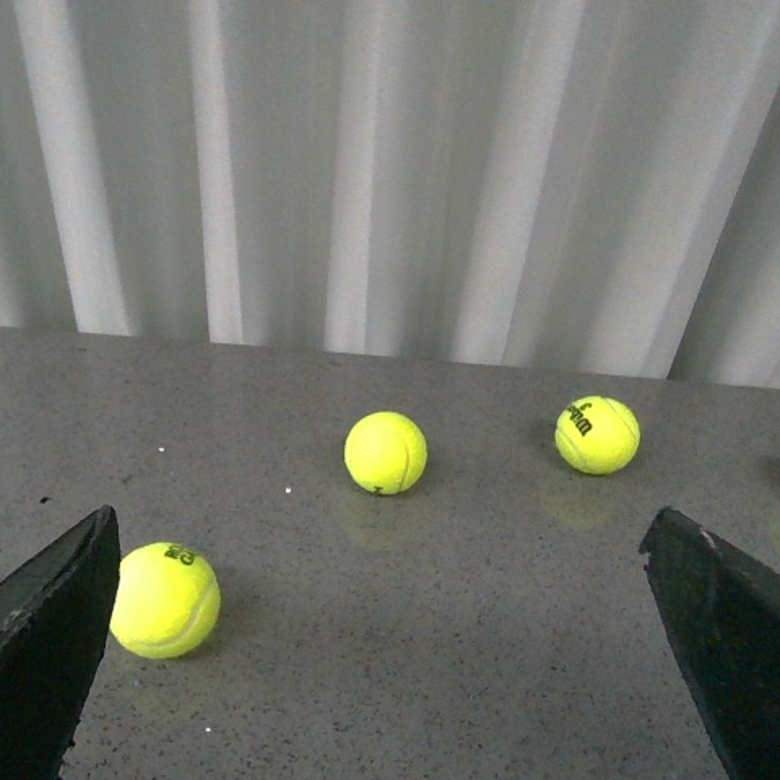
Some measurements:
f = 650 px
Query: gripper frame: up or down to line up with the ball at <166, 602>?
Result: It's down.
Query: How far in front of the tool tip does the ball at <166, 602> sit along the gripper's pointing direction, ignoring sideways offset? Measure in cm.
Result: I'd say 17.9 cm.
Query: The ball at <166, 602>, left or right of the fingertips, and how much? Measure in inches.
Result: Best guess: 3.7 in to the left.
